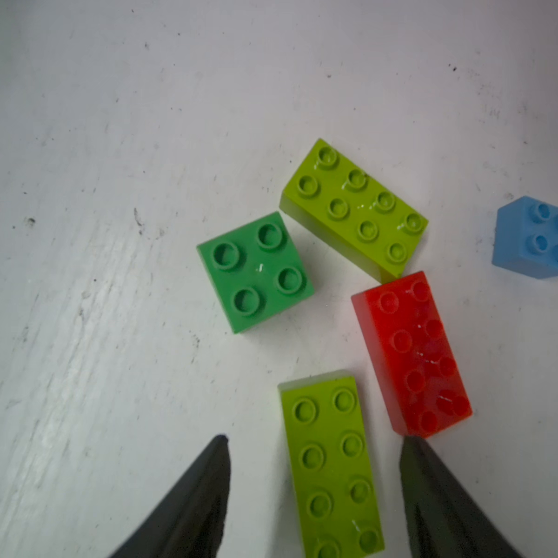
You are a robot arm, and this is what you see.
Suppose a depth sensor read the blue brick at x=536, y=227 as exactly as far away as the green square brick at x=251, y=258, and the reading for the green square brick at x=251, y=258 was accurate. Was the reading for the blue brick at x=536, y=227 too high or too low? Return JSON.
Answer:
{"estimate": "too low"}
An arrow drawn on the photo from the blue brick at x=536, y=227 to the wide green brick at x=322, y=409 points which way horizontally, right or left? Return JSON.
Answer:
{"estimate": "left"}
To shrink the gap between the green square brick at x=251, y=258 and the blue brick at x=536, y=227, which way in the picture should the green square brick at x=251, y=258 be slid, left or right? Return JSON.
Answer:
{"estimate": "right"}
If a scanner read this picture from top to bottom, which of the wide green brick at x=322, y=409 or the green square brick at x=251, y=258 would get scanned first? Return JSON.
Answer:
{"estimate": "the green square brick"}
